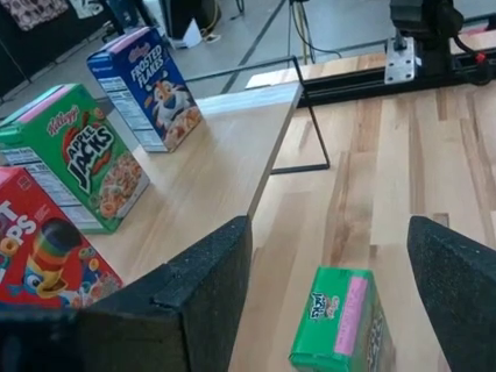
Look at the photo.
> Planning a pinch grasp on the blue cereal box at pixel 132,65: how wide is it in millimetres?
81mm
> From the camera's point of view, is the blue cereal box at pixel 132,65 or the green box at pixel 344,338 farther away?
The blue cereal box
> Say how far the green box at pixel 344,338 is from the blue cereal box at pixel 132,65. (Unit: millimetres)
328mm
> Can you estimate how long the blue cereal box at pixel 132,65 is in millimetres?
128mm
